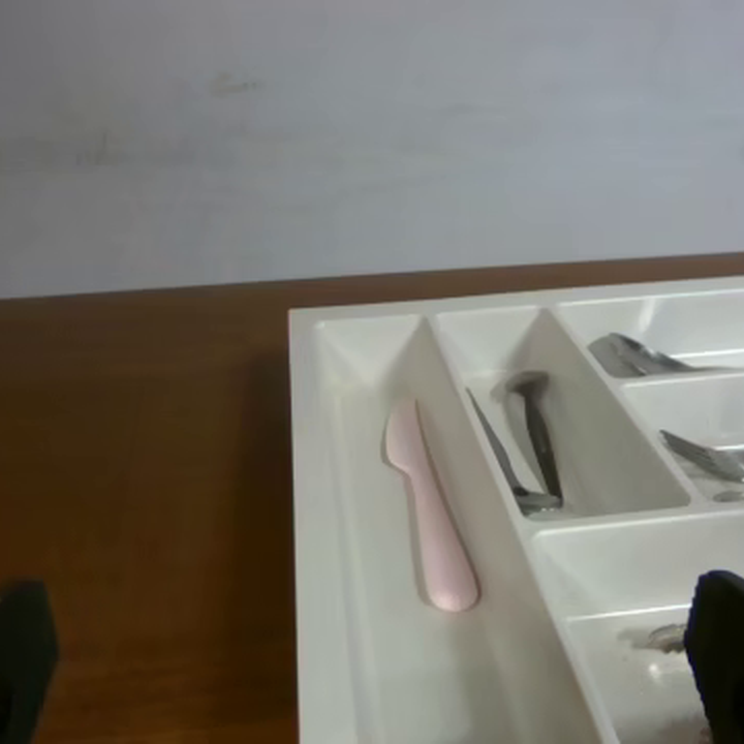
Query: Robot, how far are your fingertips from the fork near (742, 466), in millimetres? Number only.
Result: 346
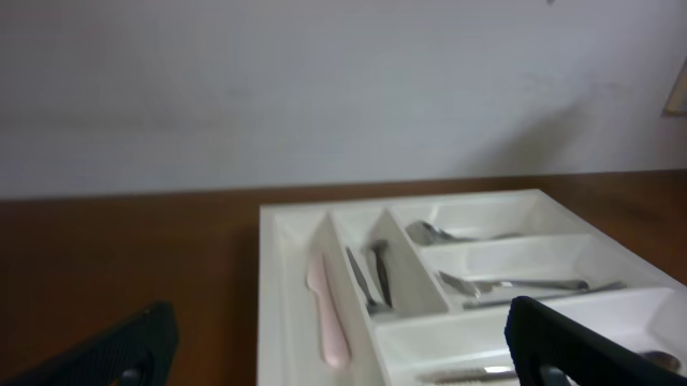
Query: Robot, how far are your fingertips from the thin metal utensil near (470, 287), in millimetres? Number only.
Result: 358
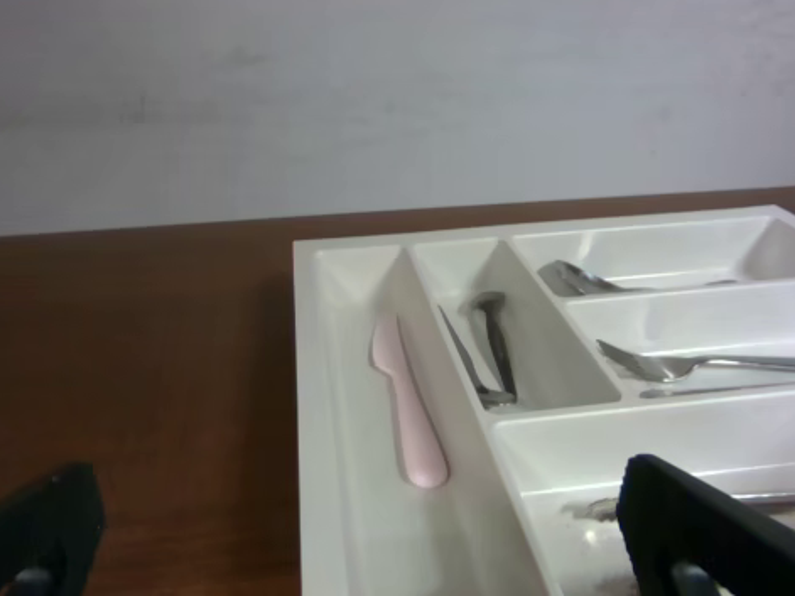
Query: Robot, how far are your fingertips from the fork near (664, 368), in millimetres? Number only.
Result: 347
